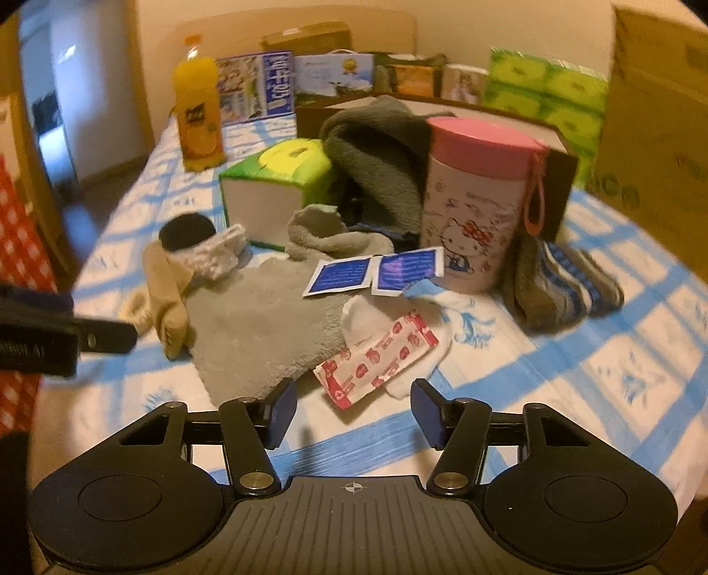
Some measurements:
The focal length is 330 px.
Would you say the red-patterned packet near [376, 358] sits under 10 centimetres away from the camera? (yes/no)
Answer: no
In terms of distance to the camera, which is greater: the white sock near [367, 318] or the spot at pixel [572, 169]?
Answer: The spot at pixel [572, 169] is farther.
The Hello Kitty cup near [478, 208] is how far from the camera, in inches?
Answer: 9.0 inches.
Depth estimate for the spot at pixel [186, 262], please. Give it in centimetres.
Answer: About 26.5 centimetres from the camera.
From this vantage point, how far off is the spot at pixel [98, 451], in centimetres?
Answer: About 5.3 centimetres from the camera.
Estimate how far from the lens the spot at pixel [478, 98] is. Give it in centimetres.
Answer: I'd say 60.3 centimetres.
